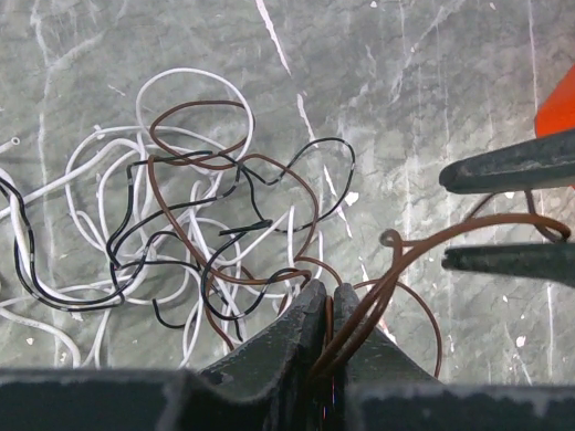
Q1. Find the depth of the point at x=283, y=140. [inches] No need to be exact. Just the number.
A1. 10

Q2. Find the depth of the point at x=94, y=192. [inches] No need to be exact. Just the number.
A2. 9

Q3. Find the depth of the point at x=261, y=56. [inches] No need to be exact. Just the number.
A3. 10

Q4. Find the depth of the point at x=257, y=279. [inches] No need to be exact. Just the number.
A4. 10

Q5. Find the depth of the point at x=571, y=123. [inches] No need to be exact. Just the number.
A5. 11

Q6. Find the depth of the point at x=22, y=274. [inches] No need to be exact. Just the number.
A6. 8

